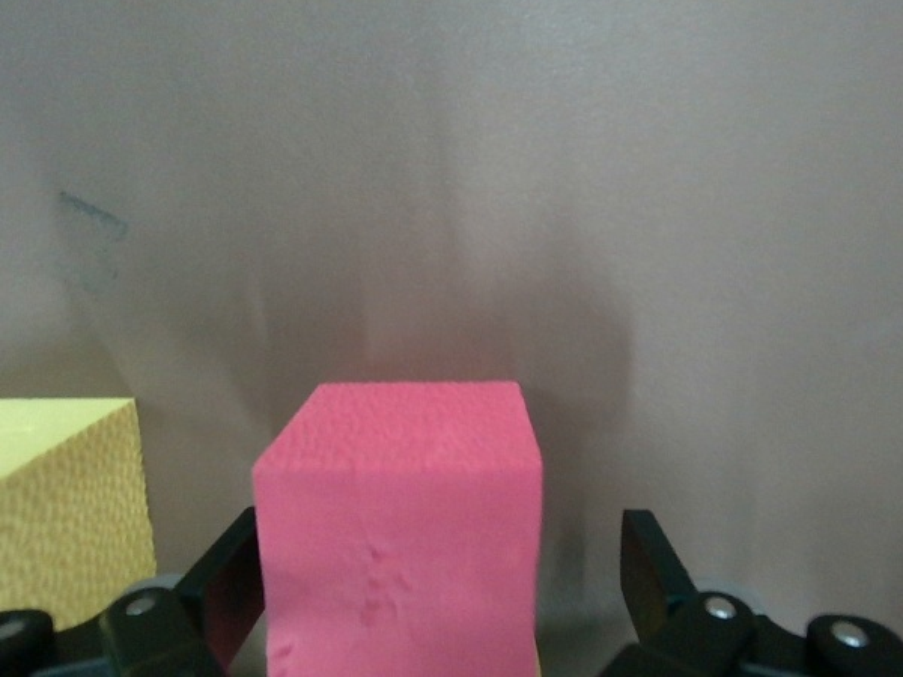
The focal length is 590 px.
From the camera's view, is the claim 'the red block at 399,489 is not left of the yellow block at 76,527' mistaken?
no
Does moving the red block at 399,489 a short way to the right in the image take it farther from the yellow block at 76,527?
yes
